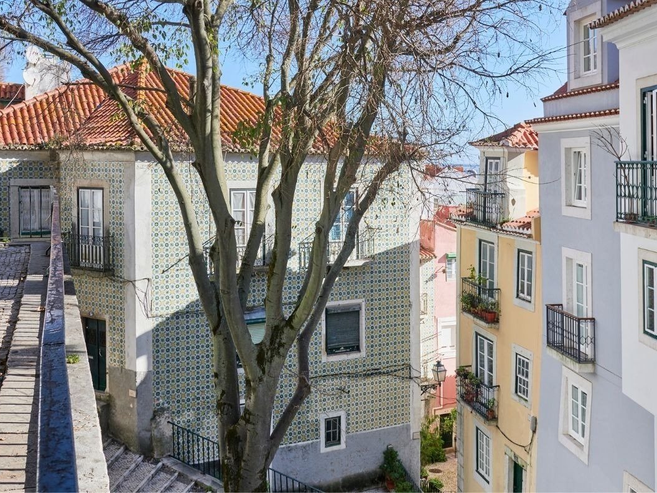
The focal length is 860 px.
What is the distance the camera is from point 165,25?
895 centimetres

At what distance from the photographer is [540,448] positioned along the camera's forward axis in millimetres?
15956

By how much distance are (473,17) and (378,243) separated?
32.1ft

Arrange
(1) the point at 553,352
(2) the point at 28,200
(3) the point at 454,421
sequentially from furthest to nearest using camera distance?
(3) the point at 454,421, (2) the point at 28,200, (1) the point at 553,352

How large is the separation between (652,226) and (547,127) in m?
5.62

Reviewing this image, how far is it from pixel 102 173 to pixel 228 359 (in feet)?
27.4

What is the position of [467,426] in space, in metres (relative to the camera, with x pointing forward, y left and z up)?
(19.80, -3.22, -4.16)

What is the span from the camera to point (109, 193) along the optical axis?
53.0ft

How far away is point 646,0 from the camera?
9334mm

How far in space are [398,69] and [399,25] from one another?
0.39 meters

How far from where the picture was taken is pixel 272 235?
16334mm

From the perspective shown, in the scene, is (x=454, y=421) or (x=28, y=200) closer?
(x=28, y=200)

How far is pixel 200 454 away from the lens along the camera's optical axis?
52.6 feet

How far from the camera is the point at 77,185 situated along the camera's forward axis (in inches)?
662

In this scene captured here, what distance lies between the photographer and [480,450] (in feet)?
63.3

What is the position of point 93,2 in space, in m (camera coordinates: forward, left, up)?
(8.11, 2.23, 2.31)

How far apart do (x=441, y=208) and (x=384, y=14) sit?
237cm

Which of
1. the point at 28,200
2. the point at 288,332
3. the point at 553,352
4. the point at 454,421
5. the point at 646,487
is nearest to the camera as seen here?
the point at 288,332

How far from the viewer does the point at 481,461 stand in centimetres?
1923

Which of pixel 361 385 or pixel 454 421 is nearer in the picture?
pixel 361 385

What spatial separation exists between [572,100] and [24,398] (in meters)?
11.6

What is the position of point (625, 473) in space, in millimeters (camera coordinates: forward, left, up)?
(12470, -4336, -3310)
